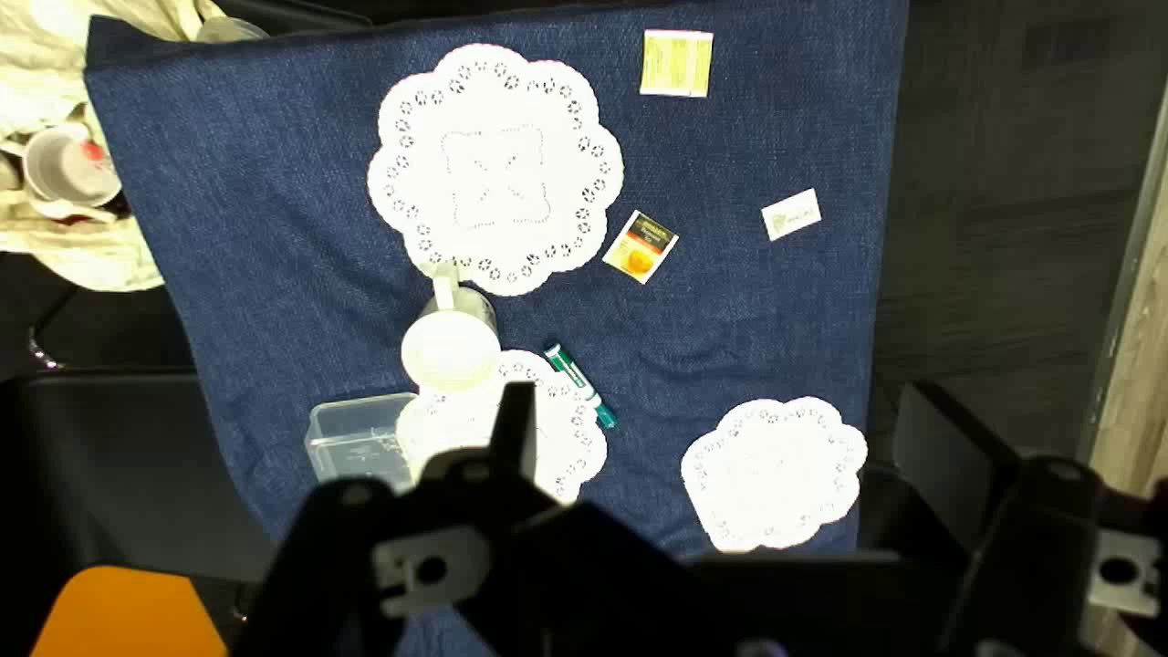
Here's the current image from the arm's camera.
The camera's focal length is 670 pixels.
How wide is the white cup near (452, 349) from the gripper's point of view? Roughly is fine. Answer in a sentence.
The physical width of the white cup near (452, 349) comes out to 85 millimetres.

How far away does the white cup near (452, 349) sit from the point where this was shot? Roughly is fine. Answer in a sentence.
The camera sees the white cup near (452, 349) at a depth of 660 millimetres.

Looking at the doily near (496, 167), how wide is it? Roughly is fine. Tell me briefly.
The estimated width of the doily near (496, 167) is 233 millimetres.

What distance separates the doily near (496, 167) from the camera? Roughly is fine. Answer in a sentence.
Judging by eye, the doily near (496, 167) is 663 millimetres from the camera.

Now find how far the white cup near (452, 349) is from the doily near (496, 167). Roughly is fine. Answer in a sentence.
From the doily near (496, 167) to the white cup near (452, 349) it is 186 millimetres.

